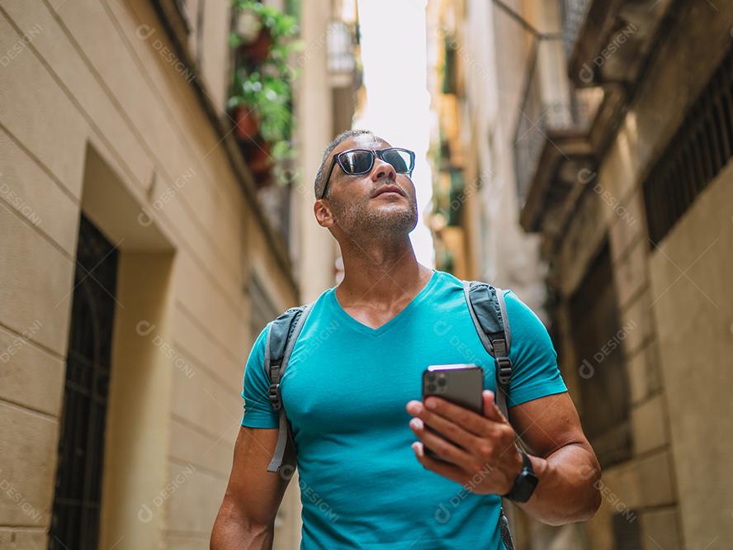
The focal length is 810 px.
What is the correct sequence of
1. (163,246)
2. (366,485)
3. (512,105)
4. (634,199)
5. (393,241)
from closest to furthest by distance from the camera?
(366,485) → (393,241) → (163,246) → (634,199) → (512,105)

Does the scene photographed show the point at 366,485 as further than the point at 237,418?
No

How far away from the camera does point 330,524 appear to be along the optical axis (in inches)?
89.6

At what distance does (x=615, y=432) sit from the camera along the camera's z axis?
9.26m

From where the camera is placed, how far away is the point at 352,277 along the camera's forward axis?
9.08 ft

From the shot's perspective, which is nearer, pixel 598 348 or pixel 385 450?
pixel 385 450

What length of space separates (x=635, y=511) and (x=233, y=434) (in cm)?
432

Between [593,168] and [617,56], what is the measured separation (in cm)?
248

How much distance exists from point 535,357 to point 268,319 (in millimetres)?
10503

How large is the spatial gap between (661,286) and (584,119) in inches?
172

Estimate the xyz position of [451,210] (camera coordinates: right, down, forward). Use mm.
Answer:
(2840, -2125, 26887)

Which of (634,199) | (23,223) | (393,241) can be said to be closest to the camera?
(393,241)

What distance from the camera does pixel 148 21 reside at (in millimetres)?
6152

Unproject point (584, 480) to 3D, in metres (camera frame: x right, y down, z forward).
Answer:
(0.58, 0.55, 2.15)

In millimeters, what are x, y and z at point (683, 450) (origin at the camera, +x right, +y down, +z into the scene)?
(2551, 1410, 6466)

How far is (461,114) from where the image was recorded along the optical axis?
26.8 meters

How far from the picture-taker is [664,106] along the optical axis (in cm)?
684

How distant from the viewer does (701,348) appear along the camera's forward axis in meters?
6.02

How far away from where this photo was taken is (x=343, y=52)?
21.4 meters

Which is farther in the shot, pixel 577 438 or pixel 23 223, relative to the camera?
pixel 23 223

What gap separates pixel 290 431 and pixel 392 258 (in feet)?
2.16

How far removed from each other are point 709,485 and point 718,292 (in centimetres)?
145

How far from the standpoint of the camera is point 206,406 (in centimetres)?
750
